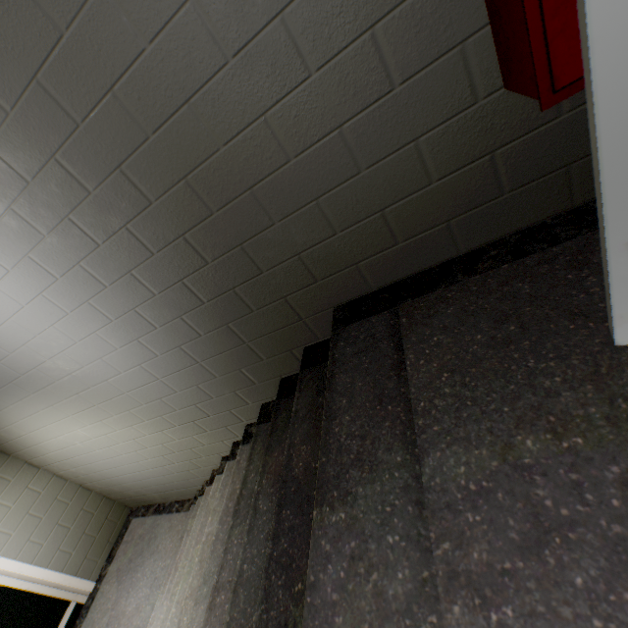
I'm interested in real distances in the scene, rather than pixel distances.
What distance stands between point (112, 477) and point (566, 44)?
15.4 feet

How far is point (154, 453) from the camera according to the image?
2996 mm

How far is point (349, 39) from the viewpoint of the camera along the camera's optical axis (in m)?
0.91

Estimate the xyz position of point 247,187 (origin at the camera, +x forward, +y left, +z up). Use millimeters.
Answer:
(1229, 259, 493)

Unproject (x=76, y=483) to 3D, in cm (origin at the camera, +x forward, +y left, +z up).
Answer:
(382, 290, -206)

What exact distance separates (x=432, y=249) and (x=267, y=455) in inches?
50.2

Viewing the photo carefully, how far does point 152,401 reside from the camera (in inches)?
93.3

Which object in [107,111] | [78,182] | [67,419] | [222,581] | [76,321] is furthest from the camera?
[67,419]

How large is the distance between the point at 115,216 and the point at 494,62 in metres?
1.50

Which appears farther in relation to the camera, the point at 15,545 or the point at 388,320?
the point at 15,545

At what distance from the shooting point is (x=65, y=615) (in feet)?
11.4

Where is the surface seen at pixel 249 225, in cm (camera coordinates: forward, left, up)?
(133, 27, 38)

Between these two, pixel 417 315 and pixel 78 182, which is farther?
pixel 78 182

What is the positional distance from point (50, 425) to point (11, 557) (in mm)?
1642

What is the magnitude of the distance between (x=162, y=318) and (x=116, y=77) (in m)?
1.10

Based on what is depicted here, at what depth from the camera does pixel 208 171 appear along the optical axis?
3.95 ft

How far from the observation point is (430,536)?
0.70 metres

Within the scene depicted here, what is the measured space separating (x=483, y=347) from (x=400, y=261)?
544 mm

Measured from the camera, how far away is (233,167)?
118 cm

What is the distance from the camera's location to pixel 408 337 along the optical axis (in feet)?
3.80

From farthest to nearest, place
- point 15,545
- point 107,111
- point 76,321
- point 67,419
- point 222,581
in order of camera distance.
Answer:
point 15,545
point 67,419
point 76,321
point 222,581
point 107,111

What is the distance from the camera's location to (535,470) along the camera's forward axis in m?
0.68

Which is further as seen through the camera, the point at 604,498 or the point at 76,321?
the point at 76,321
